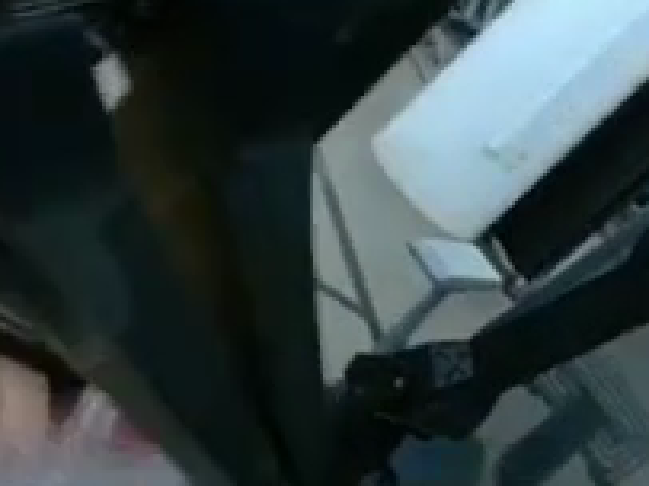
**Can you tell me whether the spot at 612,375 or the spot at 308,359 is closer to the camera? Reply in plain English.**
The nearer one is the spot at 308,359.

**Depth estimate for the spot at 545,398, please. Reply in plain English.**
The camera is 2.03 meters from the spot at 545,398.

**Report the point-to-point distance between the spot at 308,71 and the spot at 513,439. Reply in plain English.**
About 1.95 meters.

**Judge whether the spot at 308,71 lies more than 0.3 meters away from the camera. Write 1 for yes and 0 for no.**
0

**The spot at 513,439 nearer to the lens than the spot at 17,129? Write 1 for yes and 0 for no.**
0

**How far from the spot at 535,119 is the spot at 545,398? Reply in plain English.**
Around 2.47 meters, point to point.

